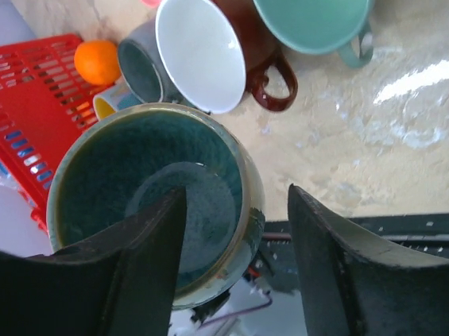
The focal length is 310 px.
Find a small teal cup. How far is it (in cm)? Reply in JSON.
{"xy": [314, 2], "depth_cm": 23.9}
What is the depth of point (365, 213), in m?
0.358
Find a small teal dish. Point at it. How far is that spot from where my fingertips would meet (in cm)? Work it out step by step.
Where the fingertips would meet: pixel (237, 191), depth ≈ 14.9 cm
Small teal dish: pixel (152, 148), depth ≈ 16.5 cm
Forward = object depth − fingertip depth = 16.5 − 14.9 = 1.6 cm
Right of the fingertips ≈ -4.4 cm
Down from the fingertips ≈ -2.1 cm
Straight-line distance = √(forward² + right² + down²) = √(1.6² + (-4.4)² + (-2.1)²) = 5.1 cm
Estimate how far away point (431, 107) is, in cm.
24.7
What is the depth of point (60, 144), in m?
0.517
